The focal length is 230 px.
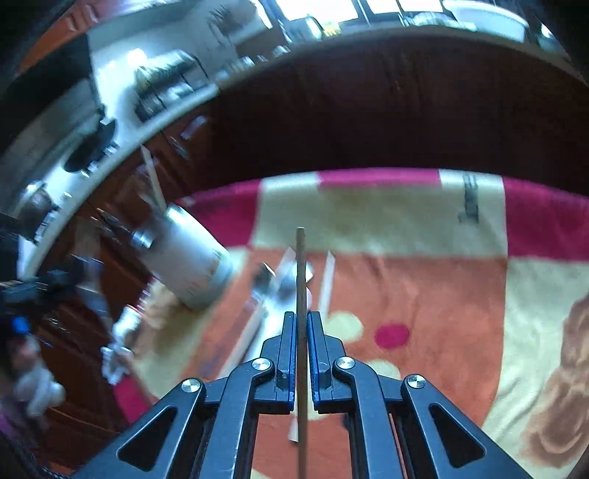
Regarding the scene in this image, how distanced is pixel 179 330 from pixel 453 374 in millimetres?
354

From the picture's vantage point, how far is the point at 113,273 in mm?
633

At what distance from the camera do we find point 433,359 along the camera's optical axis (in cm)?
16.7

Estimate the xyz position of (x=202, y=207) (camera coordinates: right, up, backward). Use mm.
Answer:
(-193, 111, -428)

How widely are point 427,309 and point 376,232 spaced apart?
4.25 inches

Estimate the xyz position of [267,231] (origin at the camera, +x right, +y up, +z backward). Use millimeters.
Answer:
(-44, 44, -336)

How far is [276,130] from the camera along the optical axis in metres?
0.951

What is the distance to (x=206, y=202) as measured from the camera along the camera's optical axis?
1.379 feet

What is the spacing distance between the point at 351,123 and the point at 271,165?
1.722ft

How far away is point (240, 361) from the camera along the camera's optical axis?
0.778 ft

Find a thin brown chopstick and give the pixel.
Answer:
(301, 280)

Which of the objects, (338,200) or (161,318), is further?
(161,318)

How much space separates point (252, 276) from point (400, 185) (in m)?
0.228

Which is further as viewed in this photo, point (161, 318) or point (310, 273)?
point (161, 318)

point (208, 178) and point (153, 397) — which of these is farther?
point (208, 178)

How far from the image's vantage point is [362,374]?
7.3cm

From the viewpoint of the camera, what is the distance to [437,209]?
217 millimetres

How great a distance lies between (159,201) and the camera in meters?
0.262

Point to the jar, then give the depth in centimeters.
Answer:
[188,258], 26.7 centimeters
